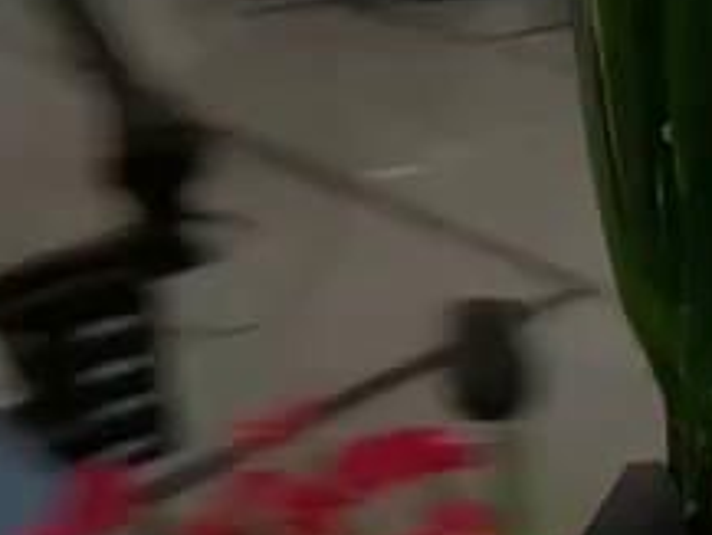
Would you say the point at (467, 192) or the point at (310, 8) is farther from the camera?
the point at (310, 8)
Distance of the point at (598, 382) from the lens? Roughly is fine.
2.4 m
What distance separates the point at (598, 382) from the point at (467, 192)? Roughly is fine.
1.2 m
What is the distance between the camera and the point at (339, 369)? Roughly is fine.
2.5 m
Distance from camera: which is greater, the point at (346, 320) or the point at (480, 415)?
the point at (346, 320)
Compute the depth of the point at (474, 385) in camera coordinates. Roughly is fine.
0.4 m
